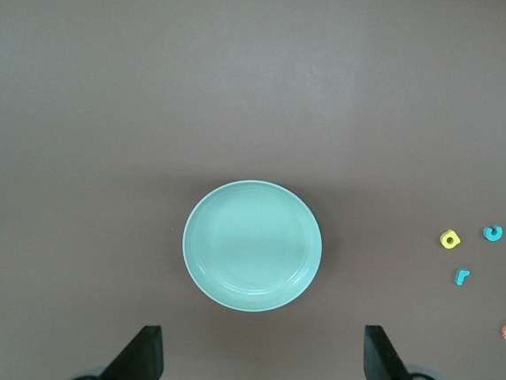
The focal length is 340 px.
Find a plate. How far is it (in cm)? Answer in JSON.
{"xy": [252, 243], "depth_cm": 50.9}
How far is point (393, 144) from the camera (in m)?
0.48
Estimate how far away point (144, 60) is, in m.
0.45
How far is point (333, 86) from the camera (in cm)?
46.5
